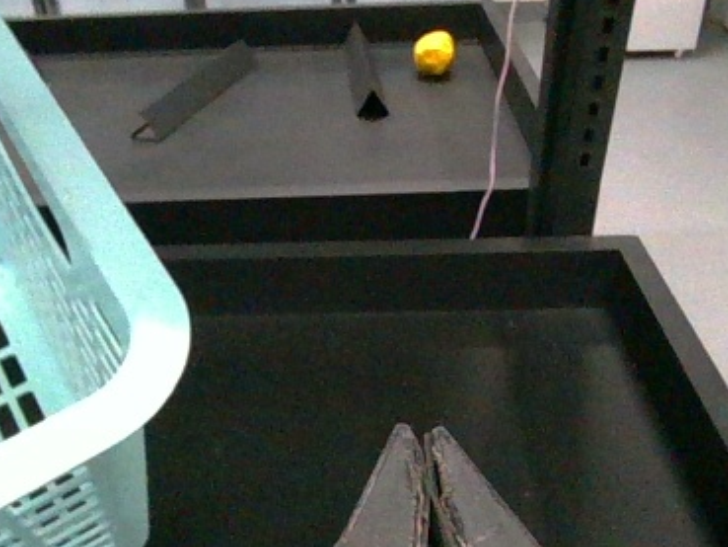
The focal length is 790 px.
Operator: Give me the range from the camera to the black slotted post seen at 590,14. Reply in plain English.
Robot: About 661 millimetres from the camera.
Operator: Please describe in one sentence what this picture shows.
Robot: The picture shows a gripper over an empty black tray, with a pale turquoise plastic basket on the left and, behind, a dark surface holding two angular dark bars and a round yellow object beside a black slotted post.
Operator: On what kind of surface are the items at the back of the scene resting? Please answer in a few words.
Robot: A dark, raised-edge shelf or tray
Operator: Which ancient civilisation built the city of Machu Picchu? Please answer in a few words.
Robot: The Inca civilisation
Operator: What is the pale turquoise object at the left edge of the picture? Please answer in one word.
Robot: Basket
